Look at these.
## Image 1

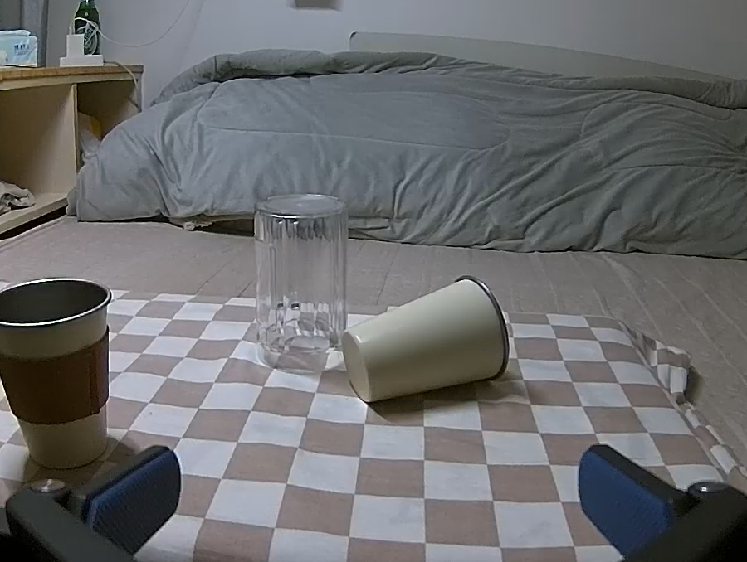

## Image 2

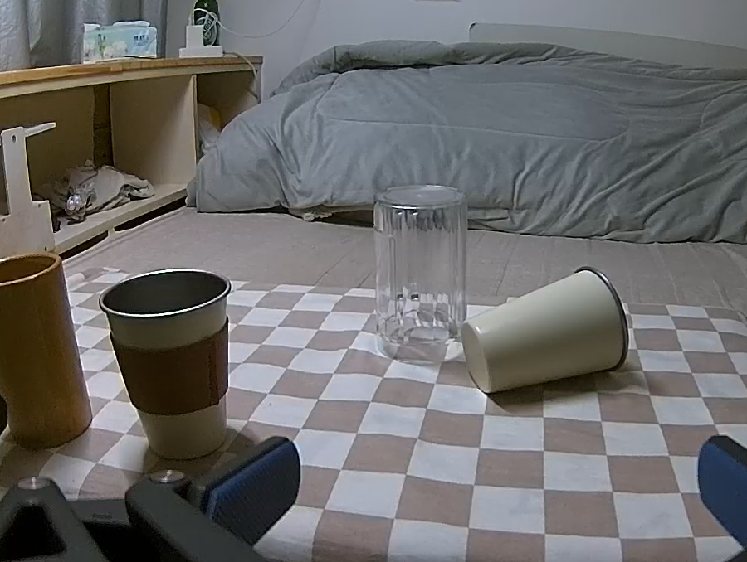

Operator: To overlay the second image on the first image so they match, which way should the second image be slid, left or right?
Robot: left
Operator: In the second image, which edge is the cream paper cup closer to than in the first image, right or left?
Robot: right
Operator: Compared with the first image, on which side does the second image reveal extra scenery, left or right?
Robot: left
